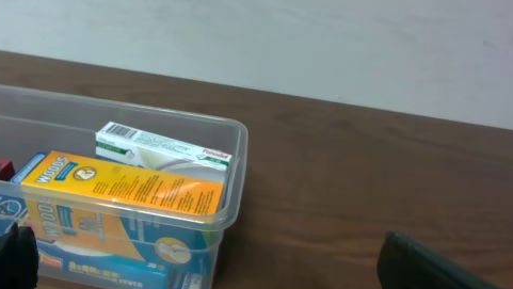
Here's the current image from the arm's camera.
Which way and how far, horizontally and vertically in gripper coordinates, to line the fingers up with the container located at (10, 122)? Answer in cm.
Left by 19.9 cm, down by 6.4 cm.
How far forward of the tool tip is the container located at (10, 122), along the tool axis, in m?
Approximately 0.244 m.
